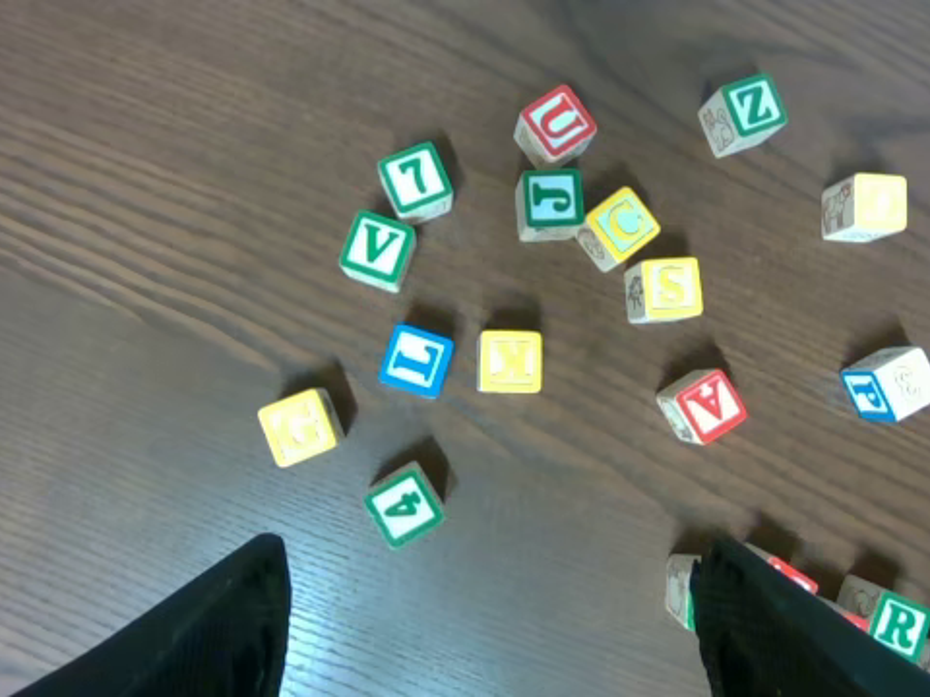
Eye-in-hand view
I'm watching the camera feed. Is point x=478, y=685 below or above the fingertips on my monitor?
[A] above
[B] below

B

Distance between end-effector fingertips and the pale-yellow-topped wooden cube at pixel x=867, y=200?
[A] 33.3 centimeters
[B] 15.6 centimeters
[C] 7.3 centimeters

A

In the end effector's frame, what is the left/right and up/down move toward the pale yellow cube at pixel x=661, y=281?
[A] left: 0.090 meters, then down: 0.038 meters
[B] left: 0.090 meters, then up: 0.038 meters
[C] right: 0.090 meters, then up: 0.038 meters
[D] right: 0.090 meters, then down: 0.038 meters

D

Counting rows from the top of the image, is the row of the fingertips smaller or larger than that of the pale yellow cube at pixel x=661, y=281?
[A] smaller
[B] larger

B

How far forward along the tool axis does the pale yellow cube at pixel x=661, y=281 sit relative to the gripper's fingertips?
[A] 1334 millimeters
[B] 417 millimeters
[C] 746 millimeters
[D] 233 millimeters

D

